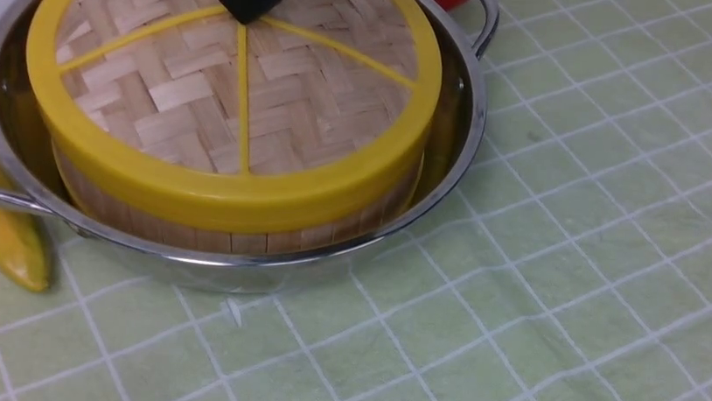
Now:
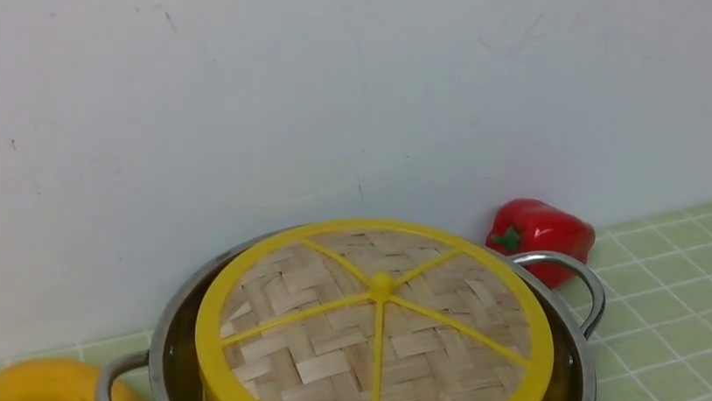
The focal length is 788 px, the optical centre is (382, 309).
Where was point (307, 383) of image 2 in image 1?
[163, 111]
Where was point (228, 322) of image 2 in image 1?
[65, 45]
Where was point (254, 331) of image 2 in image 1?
[96, 53]
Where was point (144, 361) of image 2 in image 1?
out of view
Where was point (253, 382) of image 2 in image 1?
[100, 112]
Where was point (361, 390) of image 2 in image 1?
[227, 118]
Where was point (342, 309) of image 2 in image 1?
[199, 25]
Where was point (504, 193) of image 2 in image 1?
out of view
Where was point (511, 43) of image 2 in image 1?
out of view
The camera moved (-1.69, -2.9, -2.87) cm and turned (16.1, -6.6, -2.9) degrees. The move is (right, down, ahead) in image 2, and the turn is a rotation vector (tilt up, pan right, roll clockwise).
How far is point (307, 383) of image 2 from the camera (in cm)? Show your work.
Same point in image 1: (163, 111)
Lens distortion: small
Corrected for the turn = (163, 111) rotated by (-16.1, 6.6, 2.9) degrees = (268, 331)
Parallax in y = 331 − 383 = -52 px
Pixels from centre = 331 − 309 = 22 px
Depth = (focal length × move down − pixels from centre × move ahead) / parallax = (788 × (-2.9) − 22 × (-2.87)) / (-52) = (-2285.2 − (-63.14)) / (-52) = -2222.06 / (-52) = 42.7 cm
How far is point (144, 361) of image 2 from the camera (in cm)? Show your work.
Same point in image 1: out of view, so can't triangulate
Estimated depth ≈ 47.1 cm
